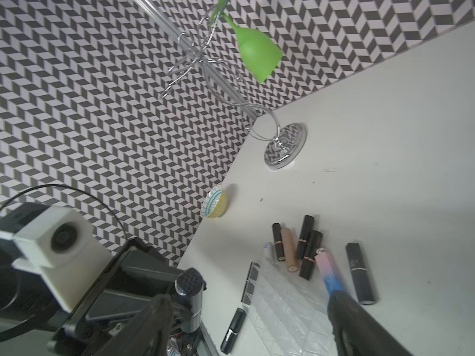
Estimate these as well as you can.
forward gap from fingertips along the gripper's pointing direction to the organizer seen at (286,296)	151 mm
fingertips to the loose lipsticks seen at (304,246)	268 mm
left or right from the fingertips to the organizer seen at (286,296)	right
